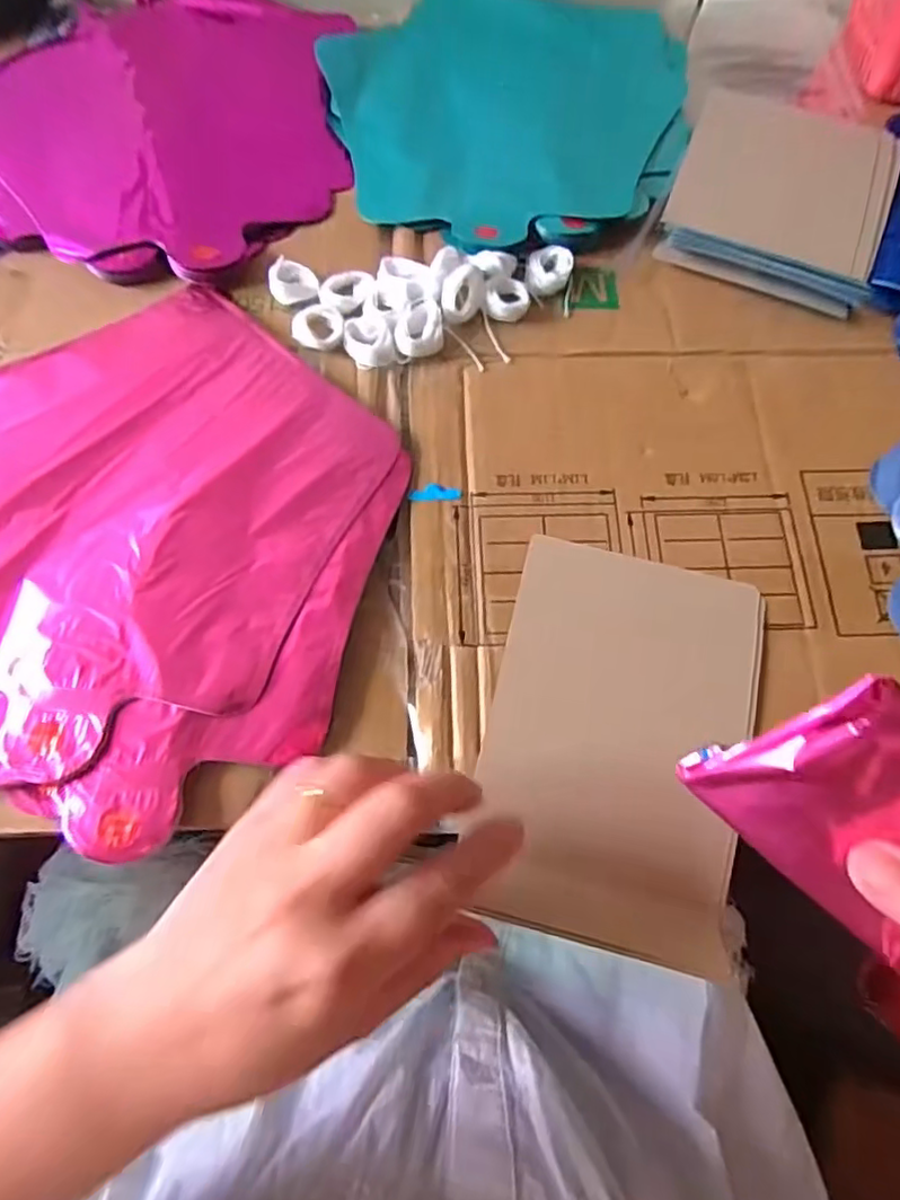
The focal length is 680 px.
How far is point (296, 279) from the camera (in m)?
0.379
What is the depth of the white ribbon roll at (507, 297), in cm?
37.7
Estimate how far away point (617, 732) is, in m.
0.302
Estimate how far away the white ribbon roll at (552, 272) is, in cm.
38.8
